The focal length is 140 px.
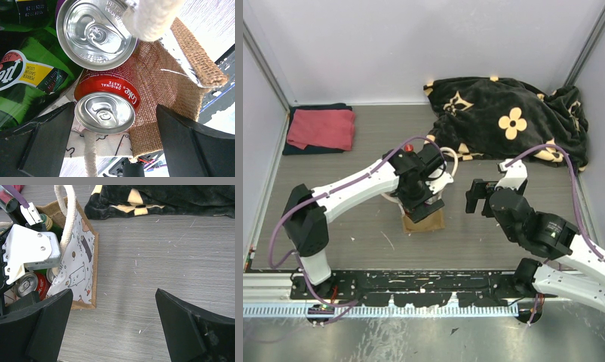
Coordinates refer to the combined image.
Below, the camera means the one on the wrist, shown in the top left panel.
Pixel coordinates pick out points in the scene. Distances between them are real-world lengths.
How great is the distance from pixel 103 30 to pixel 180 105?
82 millimetres

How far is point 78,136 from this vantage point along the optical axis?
13.4 centimetres

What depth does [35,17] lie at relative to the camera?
0.089m

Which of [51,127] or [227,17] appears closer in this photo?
[51,127]

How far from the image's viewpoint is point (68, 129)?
5.14 inches

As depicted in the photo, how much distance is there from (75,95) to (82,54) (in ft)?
0.123

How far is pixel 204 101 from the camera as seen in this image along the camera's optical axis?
295mm

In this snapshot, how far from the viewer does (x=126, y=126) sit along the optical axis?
13.1 centimetres

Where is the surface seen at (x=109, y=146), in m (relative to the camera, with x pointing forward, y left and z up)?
(0.136, 0.008, -0.055)

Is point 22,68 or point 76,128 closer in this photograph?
point 22,68

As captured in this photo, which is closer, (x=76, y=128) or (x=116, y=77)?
(x=116, y=77)

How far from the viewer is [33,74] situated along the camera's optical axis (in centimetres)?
9.8

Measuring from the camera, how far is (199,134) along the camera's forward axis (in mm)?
72

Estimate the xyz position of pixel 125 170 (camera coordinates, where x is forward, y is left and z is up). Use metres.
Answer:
(0.403, -0.021, -0.228)

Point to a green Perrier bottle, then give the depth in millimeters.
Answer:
(33,70), 99 millimeters

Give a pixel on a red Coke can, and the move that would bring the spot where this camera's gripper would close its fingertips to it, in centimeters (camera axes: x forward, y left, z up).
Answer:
[106, 101], offset (-3.4, 0.7, 0.7)

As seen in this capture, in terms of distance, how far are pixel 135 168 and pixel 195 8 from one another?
15.10 inches

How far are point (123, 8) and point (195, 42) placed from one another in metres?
0.048

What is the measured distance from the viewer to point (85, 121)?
0.130 metres
